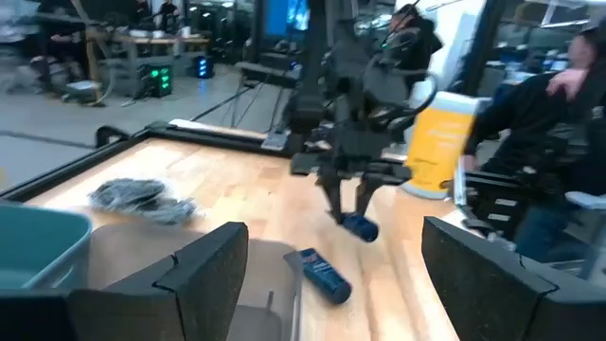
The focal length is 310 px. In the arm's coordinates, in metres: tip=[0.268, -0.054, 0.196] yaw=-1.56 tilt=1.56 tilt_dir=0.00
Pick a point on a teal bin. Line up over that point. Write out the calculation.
Teal bin: at (44, 235)
Where the gripper would land: below the image
Offset right in the image: about -0.251 m
Offset up in the image: about 0.167 m
Image right, in the arm's axes = (cos(yaw), sin(yaw)) = (cos(-1.56), sin(-1.56)) = (0.011, -1.000)
Image up, in the arm's axes = (-sin(yaw), cos(yaw)) = (1.000, 0.011)
Move = offset right * image right + offset up * image up = -0.251 * (0.011, -1.000) + 0.167 * (1.000, 0.011) = (0.164, 0.253) m
Goal = tip + move = (0.268, -0.054) + (0.164, 0.253) = (0.432, 0.199) m
Length of the move = sqrt(0.164^2 + 0.253^2) = 0.302 m
Lined up before the move (within 0.02 m)? 0.302 >= 0.02, so no
